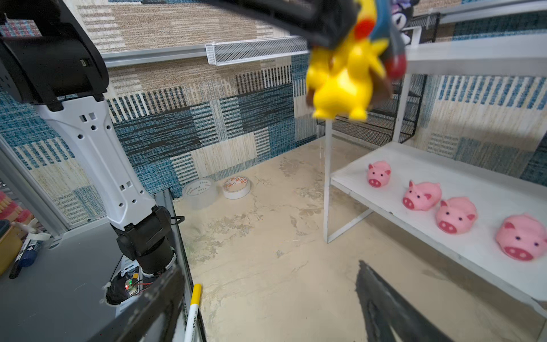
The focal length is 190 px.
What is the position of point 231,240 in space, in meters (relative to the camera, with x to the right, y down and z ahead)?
(-0.095, 0.164, 0.467)

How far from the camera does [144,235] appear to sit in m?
0.350

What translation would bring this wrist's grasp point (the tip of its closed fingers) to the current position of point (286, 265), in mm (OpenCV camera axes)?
(34, 136, 299)

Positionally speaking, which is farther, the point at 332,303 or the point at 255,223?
the point at 255,223

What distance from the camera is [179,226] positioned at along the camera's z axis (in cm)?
53.0

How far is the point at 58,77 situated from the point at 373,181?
0.432m

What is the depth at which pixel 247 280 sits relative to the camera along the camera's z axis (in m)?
0.379

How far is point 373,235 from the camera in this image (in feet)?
1.398

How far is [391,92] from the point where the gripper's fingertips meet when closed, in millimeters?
98

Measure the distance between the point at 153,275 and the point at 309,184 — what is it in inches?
17.86

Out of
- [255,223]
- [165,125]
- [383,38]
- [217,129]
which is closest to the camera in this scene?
[383,38]

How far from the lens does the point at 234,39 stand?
24.98 inches

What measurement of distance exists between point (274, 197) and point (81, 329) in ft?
1.515

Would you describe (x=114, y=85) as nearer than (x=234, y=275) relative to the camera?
No

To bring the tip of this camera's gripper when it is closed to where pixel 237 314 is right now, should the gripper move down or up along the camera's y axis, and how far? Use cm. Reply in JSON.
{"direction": "down", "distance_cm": 18.5}

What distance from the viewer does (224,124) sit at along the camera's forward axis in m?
0.722

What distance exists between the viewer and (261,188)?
63.0 centimetres

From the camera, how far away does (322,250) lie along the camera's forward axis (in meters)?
0.411

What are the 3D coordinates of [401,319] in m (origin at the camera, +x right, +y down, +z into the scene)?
(0.043, 0.047, 0.064)

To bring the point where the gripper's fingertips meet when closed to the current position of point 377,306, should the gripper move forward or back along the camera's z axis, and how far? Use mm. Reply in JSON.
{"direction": "back", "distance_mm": 18}

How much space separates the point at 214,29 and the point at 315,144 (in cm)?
54.5

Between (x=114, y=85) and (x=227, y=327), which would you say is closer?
(x=227, y=327)

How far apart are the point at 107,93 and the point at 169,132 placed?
178 millimetres

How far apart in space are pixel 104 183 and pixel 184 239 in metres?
0.249

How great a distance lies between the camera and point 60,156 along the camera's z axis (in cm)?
52.0

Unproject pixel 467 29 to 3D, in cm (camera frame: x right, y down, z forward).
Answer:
(46.8, -30.9, 45.7)

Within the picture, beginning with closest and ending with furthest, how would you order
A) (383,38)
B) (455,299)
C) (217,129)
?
(383,38) → (455,299) → (217,129)
